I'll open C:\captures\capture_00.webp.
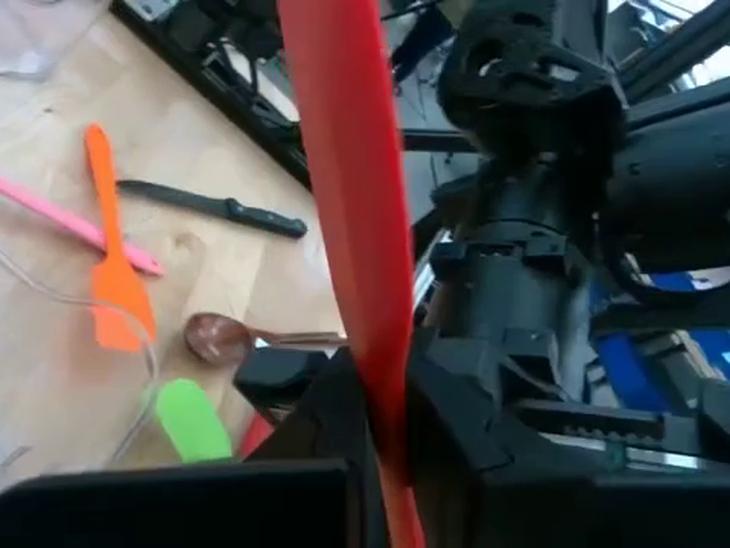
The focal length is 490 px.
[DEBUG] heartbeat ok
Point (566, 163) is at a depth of 7.9 inches.
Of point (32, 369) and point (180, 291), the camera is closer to point (32, 369).
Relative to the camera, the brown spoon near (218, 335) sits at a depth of 12.4 inches.
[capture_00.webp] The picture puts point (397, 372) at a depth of 3.3 inches.
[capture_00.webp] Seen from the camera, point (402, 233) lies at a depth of 2.9 inches.
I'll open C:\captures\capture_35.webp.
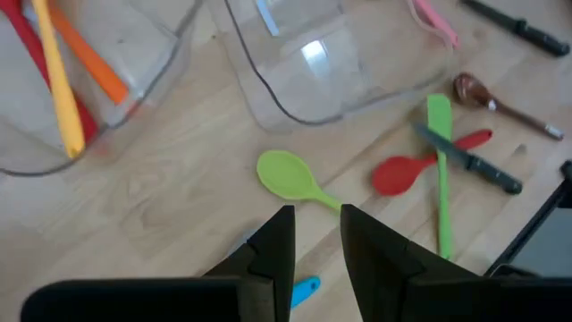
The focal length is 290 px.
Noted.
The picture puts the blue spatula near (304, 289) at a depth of 11.3 inches.
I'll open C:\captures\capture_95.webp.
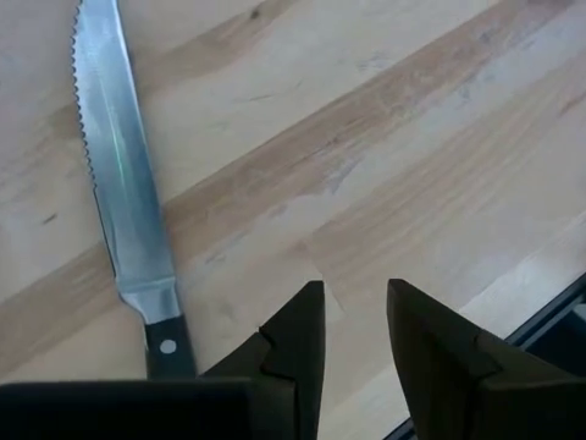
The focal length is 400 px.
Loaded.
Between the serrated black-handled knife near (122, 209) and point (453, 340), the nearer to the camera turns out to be point (453, 340).
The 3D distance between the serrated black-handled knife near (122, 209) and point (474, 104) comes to 6.3 inches.
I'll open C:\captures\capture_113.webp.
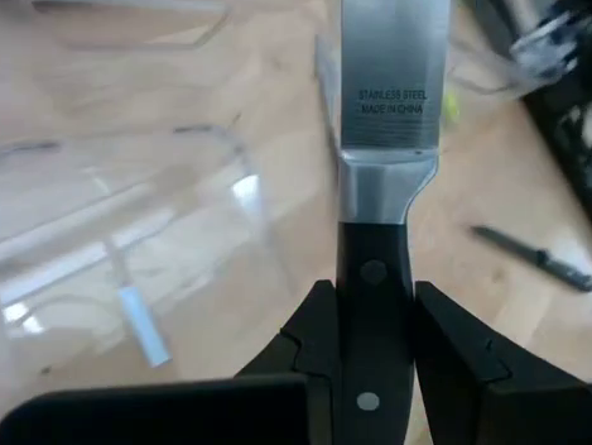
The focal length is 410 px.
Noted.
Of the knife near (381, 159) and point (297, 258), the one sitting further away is point (297, 258).
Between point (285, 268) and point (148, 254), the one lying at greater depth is point (285, 268).
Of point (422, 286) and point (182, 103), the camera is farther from point (182, 103).
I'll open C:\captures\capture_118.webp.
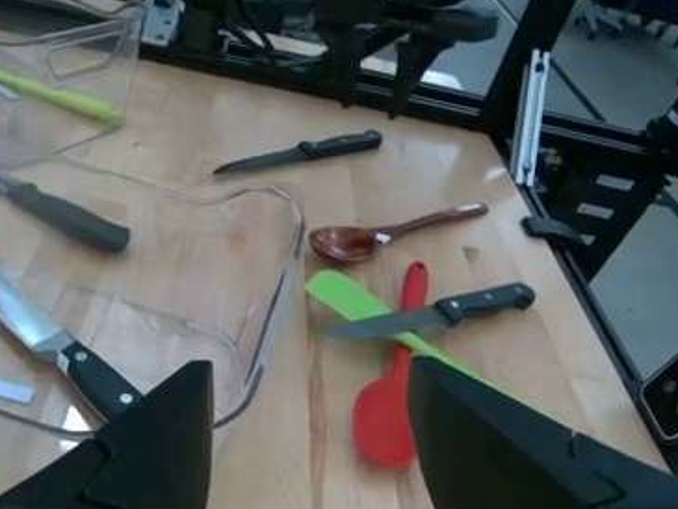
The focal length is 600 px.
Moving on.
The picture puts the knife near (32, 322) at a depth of 12.2 inches.
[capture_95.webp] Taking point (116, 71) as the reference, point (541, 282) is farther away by 3.7 inches.
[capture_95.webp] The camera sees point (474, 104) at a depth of 7.2 inches.
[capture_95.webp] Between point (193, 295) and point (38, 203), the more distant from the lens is point (193, 295).
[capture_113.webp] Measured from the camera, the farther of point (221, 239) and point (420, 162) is point (221, 239).
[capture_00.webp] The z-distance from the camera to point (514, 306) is 6.2 inches.
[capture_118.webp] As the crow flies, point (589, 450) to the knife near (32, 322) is 12.1 inches.
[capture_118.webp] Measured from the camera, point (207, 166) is 20.0 inches away.
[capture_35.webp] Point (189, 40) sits 11.0 inches from the camera.
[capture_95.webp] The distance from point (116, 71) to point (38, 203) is 2.0 inches.
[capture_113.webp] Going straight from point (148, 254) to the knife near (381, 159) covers 7.0 inches.
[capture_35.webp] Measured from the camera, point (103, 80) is 9.9 inches away.
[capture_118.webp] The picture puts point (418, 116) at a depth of 28.0 inches.
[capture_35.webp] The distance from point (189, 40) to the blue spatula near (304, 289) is 10.6 inches.
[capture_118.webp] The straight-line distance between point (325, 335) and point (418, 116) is 15.6 inches.
